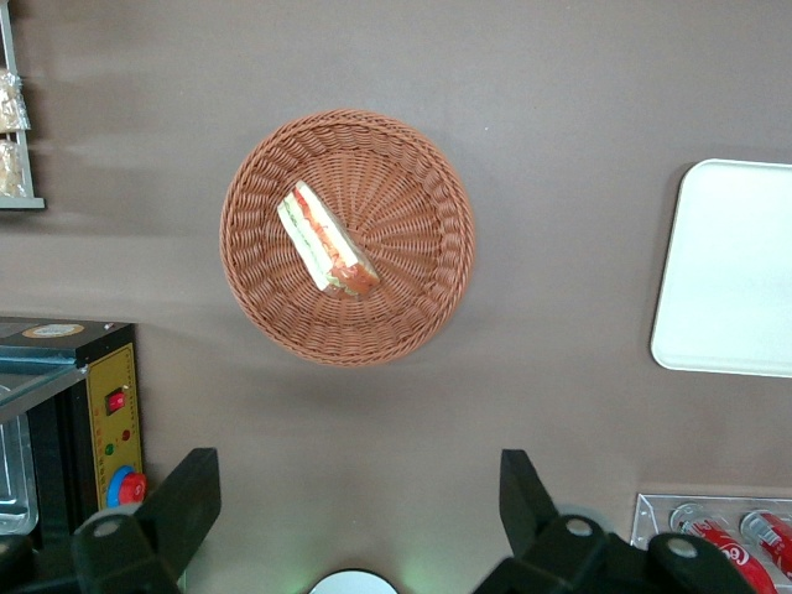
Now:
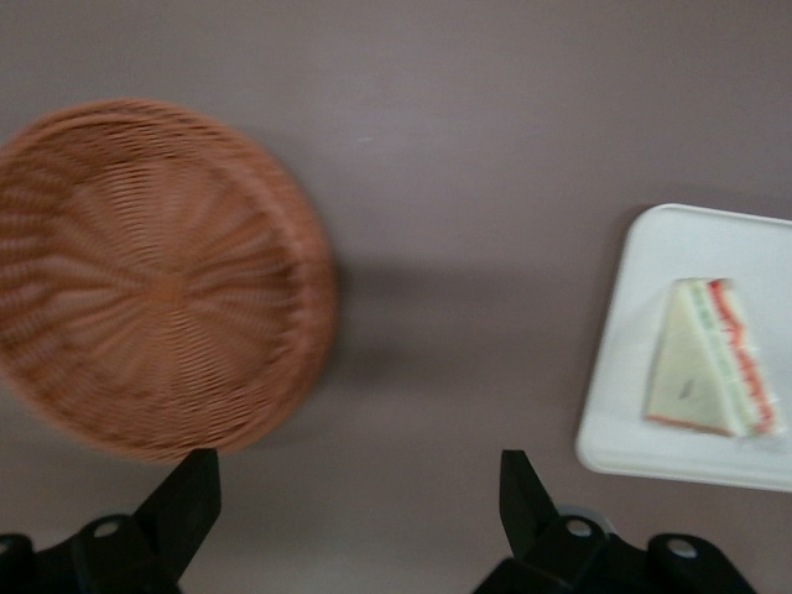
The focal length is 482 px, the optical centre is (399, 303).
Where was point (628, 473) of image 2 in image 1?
[692, 371]
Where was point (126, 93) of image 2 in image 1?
[320, 107]
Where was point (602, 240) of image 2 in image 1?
[661, 191]
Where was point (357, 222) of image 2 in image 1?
[481, 187]
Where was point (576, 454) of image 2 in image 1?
[651, 355]
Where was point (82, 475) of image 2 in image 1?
[278, 390]
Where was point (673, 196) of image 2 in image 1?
[713, 153]
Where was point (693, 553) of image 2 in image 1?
on the gripper
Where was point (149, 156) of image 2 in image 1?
[339, 148]
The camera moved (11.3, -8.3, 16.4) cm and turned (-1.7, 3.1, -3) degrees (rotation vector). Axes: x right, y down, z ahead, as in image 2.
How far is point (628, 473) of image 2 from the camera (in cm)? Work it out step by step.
Match in image 1: (692, 371)
Lens distortion: small
Corrected for the turn = (692, 371) rotated by (1.7, -3.1, 3) degrees = (653, 369)
Shift in y = 369 − 473 = -104 px
Pixels from centre = 369 − 303 = 66 px
Depth = (focal length × move down − pixels from centre × move ahead) ÷ shift = (482 × (-8.3) − 66 × 16.4) ÷ (-104) = (-4000.6 − 1082.4) ÷ (-104) = -5083 ÷ (-104) = 48.9 cm
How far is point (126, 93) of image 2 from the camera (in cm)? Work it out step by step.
Match in image 1: (320, 107)
Lens distortion: small
Corrected for the turn = (320, 107) rotated by (1.7, -3.1, 3) degrees = (303, 83)
Shift in x = 303 − 126 = 177 px
Pixels from centre = 303 − 399 = -96 px
Depth = (focal length × move right − pixels from centre × move ahead) ÷ shift = (482 × 11.3 − (-96) × 16.4) ÷ 177 = (5446.6 − (-1574.4)) ÷ 177 = 7021 ÷ 177 = 39.7 cm
